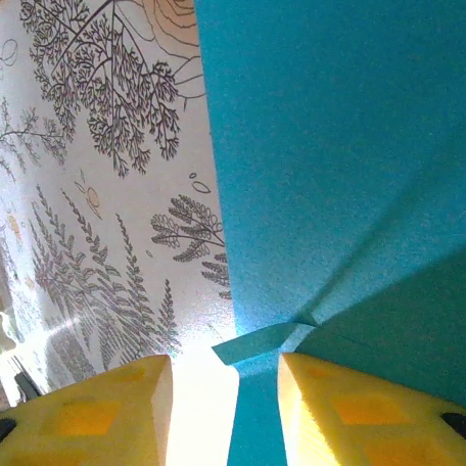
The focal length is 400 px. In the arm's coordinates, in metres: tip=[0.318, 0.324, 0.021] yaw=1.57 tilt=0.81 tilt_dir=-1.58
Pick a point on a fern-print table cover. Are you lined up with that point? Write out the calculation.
Fern-print table cover: pixel (50, 92)
Where the gripper would land if lowered vertically: (253, 353)
Gap right in the image ≈ -0.095 m
Gap up in the image ≈ 0.056 m
Image right, in the arm's axes = (cos(yaw), sin(yaw)) = (cos(1.57), sin(1.57)) = (0.001, 1.000)
Image up, in the arm's axes = (-sin(yaw), cos(yaw)) = (-1.000, 0.001)
Move = gap right · image right + gap up · image up = -0.095 · (0.001, 1.000) + 0.056 · (-1.000, 0.001) = (-0.056, -0.095) m
Goal = tip + move = (0.318, 0.324) + (-0.056, -0.095) = (0.262, 0.229) m
Length of the move = √((-0.056)² + (-0.095)²) = 0.110 m
Lined up (within 0.02 m)? 0.110 ≥ 0.02, so no
